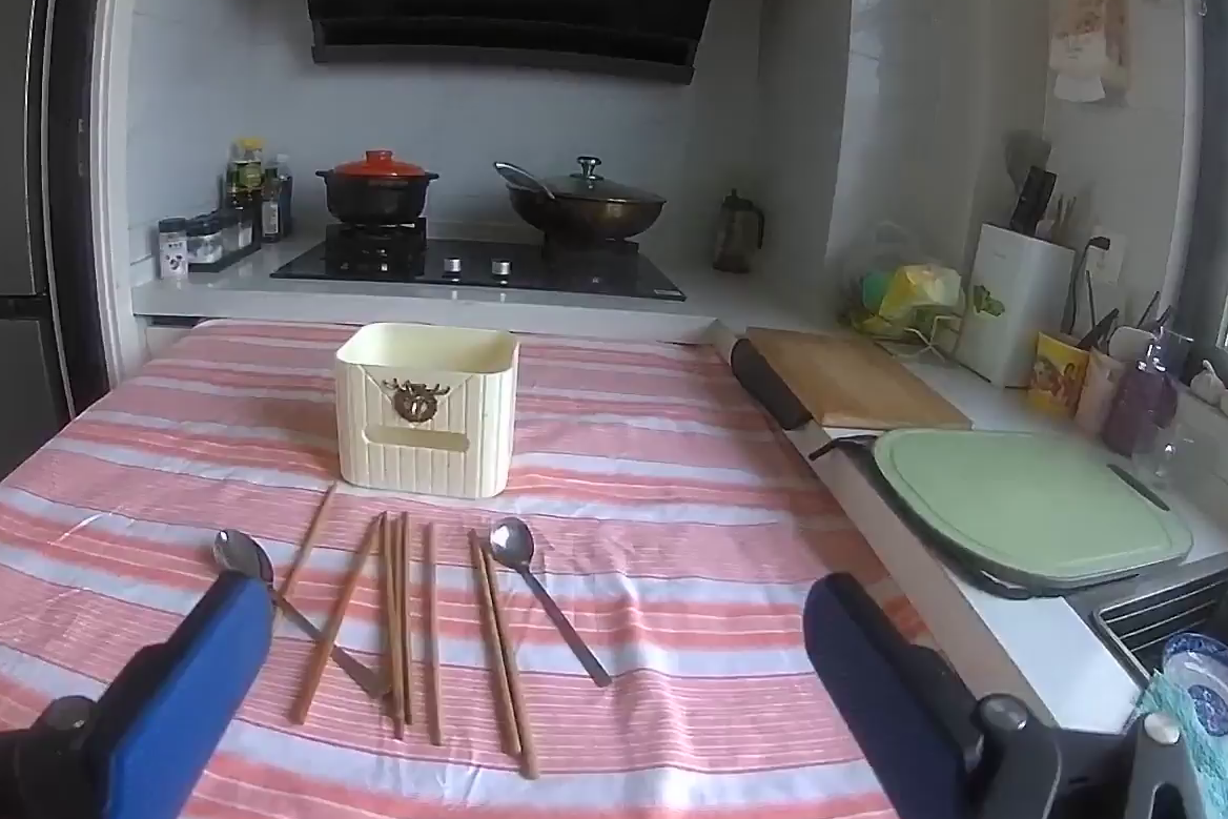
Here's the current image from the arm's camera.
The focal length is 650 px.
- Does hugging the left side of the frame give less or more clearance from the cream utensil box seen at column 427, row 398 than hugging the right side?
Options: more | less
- less
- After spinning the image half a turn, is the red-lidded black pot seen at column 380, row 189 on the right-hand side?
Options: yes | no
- yes
